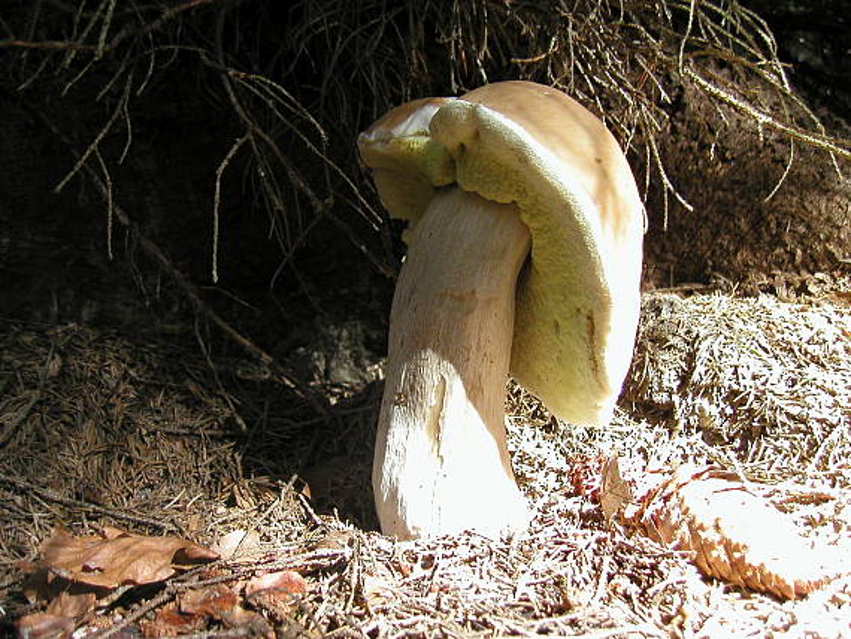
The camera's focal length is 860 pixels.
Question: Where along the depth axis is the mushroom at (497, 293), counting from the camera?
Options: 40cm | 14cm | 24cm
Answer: 40cm

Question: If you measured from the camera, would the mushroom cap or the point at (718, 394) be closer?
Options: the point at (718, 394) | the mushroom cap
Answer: the mushroom cap

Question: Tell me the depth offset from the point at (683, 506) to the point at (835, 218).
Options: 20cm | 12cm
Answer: 12cm

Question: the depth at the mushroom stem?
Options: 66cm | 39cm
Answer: 39cm

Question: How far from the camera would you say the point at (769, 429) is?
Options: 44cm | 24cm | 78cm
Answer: 44cm

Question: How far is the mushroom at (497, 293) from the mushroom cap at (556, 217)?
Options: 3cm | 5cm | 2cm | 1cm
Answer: 5cm

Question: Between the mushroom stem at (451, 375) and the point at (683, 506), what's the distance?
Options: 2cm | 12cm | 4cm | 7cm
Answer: 12cm

